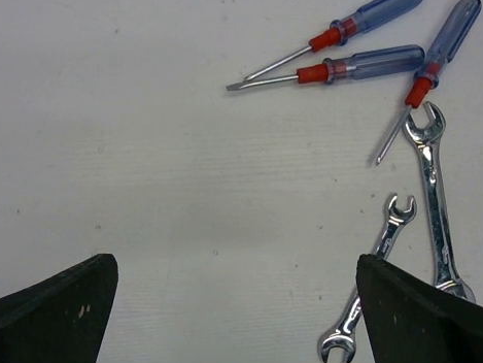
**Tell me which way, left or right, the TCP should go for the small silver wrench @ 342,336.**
right

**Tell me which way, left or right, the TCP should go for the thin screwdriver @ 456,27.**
right

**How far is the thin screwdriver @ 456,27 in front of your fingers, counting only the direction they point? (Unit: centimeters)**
23.6 centimeters

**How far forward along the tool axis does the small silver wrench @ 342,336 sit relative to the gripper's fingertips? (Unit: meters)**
0.047 meters

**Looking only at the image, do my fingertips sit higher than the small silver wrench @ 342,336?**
yes

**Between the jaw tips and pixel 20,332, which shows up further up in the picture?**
the jaw tips

